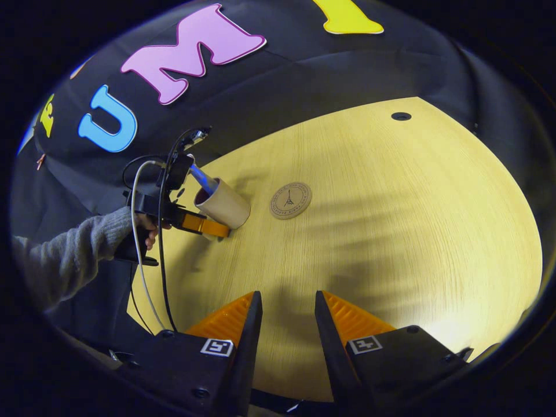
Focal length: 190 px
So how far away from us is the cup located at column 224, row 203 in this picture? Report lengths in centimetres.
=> Close to 34.4 centimetres.
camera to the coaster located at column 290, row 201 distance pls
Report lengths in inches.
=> Looks like 13.8 inches.
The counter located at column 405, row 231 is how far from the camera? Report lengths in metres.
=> 0.201 metres or so.
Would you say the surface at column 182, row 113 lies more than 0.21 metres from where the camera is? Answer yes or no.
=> yes
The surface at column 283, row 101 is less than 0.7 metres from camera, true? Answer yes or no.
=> yes
